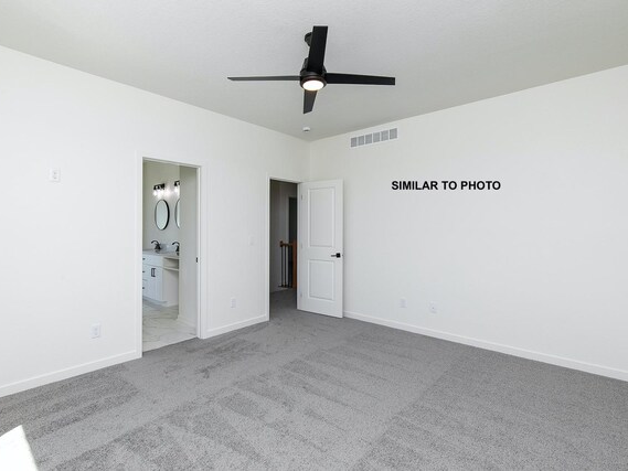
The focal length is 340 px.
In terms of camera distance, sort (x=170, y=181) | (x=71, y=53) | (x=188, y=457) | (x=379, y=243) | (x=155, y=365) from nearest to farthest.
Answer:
(x=188, y=457) < (x=71, y=53) < (x=155, y=365) < (x=379, y=243) < (x=170, y=181)

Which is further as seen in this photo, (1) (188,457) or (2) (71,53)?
(2) (71,53)

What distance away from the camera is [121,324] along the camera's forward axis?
324cm

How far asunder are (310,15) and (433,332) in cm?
362

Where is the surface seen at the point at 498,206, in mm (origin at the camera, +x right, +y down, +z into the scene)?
(2008, -314, 3747)

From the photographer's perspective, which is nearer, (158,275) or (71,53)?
(71,53)

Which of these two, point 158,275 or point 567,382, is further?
point 158,275

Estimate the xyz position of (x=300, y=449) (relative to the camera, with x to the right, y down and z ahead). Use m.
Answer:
(-0.08, 1.29, 2.02)

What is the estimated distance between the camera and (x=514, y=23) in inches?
94.1

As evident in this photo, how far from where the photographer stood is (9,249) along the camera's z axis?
258cm

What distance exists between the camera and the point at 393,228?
455 cm

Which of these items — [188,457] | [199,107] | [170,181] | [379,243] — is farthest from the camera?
[170,181]

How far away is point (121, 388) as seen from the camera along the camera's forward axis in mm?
2705

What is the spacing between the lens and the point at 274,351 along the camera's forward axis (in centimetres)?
359

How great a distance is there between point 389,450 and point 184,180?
383 centimetres

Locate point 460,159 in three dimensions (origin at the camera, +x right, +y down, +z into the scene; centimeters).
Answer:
(171, -89, 399)

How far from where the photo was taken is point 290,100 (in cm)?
369

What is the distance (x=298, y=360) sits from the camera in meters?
3.36

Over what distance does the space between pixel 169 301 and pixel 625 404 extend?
5.52m

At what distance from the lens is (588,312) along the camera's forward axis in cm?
326

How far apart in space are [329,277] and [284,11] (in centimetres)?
359

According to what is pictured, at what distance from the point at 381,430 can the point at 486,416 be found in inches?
31.9

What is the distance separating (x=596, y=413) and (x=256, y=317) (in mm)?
3542
